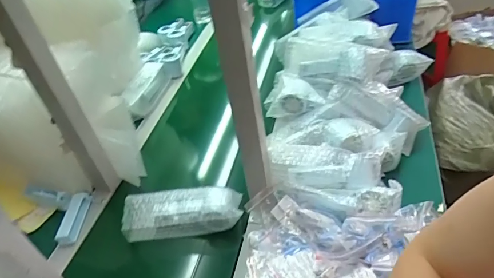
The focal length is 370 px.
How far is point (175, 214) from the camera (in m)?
0.655
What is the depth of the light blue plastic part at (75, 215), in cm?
73.5
